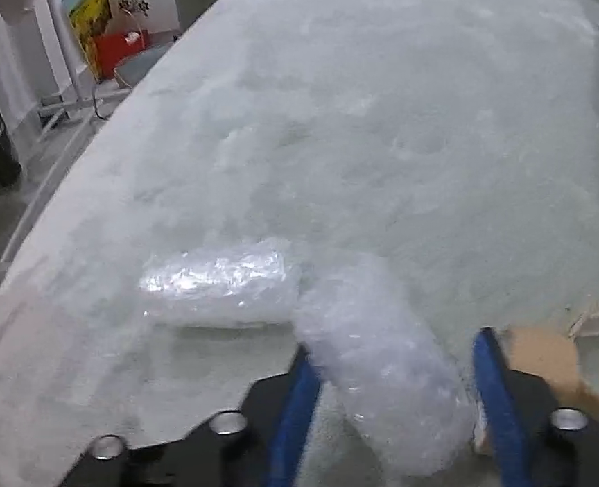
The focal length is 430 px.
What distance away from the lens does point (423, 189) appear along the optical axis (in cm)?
21.1

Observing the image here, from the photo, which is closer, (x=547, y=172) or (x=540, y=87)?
(x=547, y=172)

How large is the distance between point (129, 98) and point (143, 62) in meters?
1.07

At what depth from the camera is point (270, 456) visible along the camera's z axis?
0.07m

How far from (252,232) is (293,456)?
0.14 m

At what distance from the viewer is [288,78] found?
12.22 inches

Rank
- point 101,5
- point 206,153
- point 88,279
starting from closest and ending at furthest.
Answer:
point 88,279 → point 206,153 → point 101,5

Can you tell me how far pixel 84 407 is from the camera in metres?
0.15

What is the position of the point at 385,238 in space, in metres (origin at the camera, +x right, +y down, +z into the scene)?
(0.039, -0.002, 0.192)

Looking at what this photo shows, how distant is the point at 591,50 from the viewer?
325mm

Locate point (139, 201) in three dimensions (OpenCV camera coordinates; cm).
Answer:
(-9.4, -2.3, 23.5)

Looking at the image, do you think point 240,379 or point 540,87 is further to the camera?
point 540,87

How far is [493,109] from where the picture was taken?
0.26 meters

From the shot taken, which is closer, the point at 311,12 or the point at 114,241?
the point at 114,241

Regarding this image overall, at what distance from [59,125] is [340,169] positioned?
1339 mm

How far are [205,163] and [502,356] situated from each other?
0.20 m

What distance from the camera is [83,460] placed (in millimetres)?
70

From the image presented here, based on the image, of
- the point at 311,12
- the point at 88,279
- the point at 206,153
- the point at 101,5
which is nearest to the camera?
the point at 88,279

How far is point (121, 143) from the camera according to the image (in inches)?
11.29

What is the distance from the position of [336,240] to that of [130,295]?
10.1cm

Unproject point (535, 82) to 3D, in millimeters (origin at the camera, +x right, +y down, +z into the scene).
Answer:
(180, -128, 280)

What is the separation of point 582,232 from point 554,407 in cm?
13.7

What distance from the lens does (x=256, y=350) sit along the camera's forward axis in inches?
6.36
